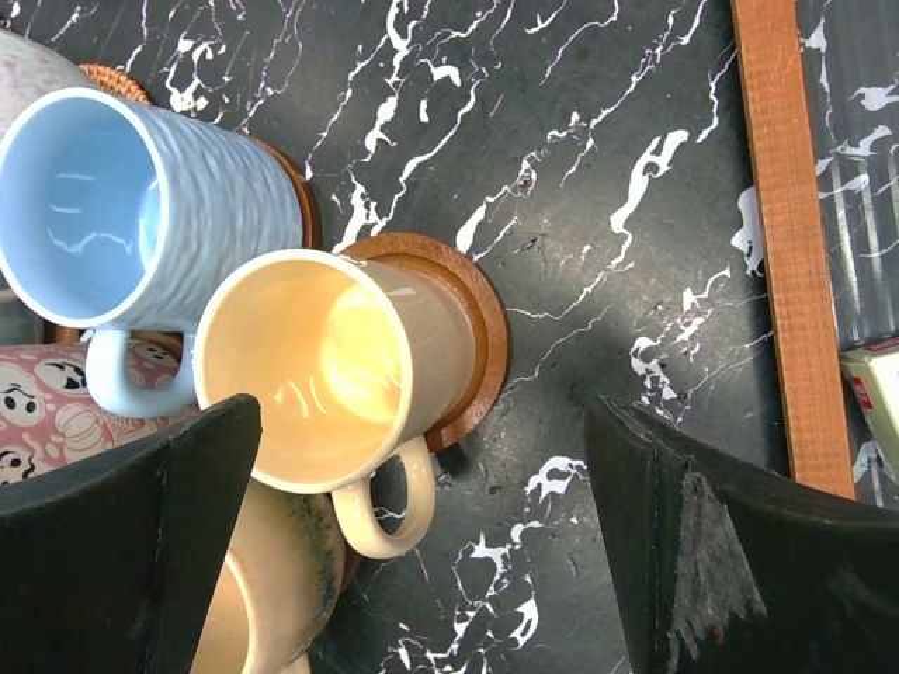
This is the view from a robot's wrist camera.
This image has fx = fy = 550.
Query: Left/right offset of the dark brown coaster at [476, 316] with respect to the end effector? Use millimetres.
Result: Compared with the fingertips, the dark brown coaster at [476, 316] sits off to the side by 22 mm to the right.
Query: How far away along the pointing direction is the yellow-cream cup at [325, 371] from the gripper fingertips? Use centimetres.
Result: Only counting the approach direction, the yellow-cream cup at [325, 371] is forward of the fingertip plane by 5.3 cm.
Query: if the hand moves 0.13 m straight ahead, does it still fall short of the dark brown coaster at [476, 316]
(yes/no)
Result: No
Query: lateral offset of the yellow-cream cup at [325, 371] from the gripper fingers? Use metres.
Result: The arm's lateral step to align the jaws with the yellow-cream cup at [325, 371] is 0.042 m to the left.
